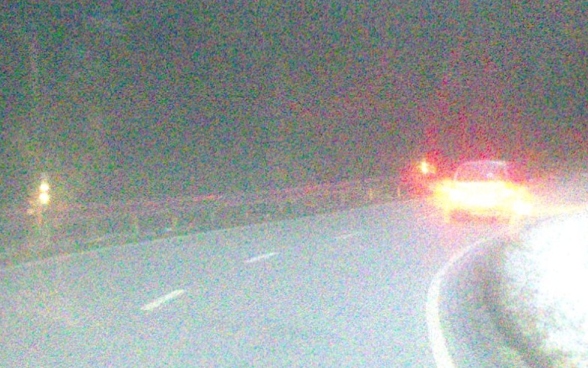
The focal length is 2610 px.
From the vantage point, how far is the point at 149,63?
220 ft

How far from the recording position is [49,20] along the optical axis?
57.2m

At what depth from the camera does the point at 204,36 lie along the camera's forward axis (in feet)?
237

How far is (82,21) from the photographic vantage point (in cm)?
6659

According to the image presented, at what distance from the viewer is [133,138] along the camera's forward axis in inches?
2621

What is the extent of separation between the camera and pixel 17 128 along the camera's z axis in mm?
57754

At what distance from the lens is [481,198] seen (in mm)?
61382

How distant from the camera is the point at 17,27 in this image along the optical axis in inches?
2234
